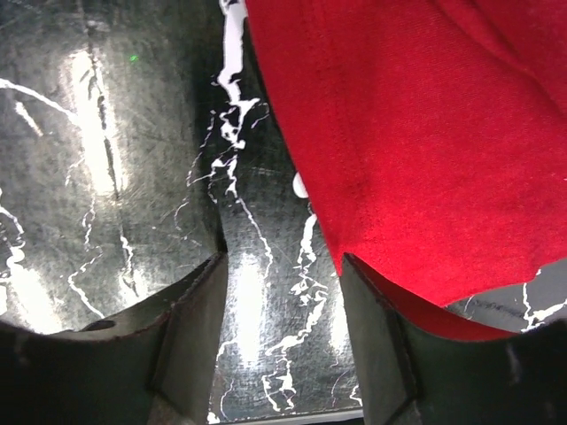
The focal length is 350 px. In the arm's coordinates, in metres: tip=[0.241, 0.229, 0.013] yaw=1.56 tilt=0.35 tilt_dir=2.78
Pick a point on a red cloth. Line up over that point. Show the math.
Red cloth: at (420, 110)
Where the gripper would land: (281, 251)
Error right in the image ≈ 0.051 m
Error up in the image ≈ 0.062 m
Image right, in the arm's axes = (cos(yaw), sin(yaw)) = (cos(1.56), sin(1.56)) = (0.011, 1.000)
Image up, in the arm's axes = (-sin(yaw), cos(yaw)) = (-1.000, 0.011)
Move = error right * image right + error up * image up = 0.051 * (0.011, 1.000) + 0.062 * (-1.000, 0.011) = (-0.061, 0.052) m
Goal = tip + move = (0.241, 0.229) + (-0.061, 0.052) = (0.180, 0.281) m
Distance to move = sqrt((-0.061)^2 + 0.052^2) = 0.080 m
Already lined up (within 0.02 m)? 0.080 >= 0.02, so no
